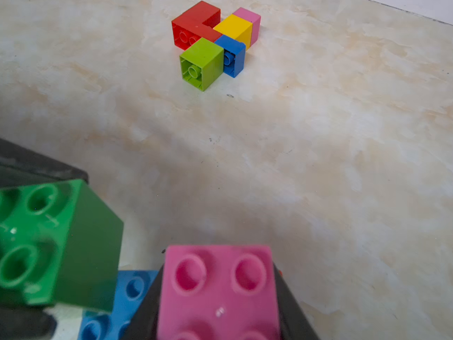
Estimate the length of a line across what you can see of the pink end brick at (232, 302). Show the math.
Actual size ≈ 3.1 cm
Edge pixels: (160, 302), (276, 302)
Size in the image = 276 − 160 = 116 px
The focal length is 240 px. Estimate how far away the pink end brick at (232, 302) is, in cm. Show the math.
Distance = focal length × actual size ÷ size in the image = 240 × 3.1 ÷ 116 = 6.4 cm
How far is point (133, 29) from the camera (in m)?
0.33
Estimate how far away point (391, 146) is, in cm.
23.1
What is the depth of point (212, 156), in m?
0.22
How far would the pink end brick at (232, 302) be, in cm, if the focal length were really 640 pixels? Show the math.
Distance = focal length × actual size ÷ size in the image = 640 × 3.1 ÷ 116 = 17.1 cm
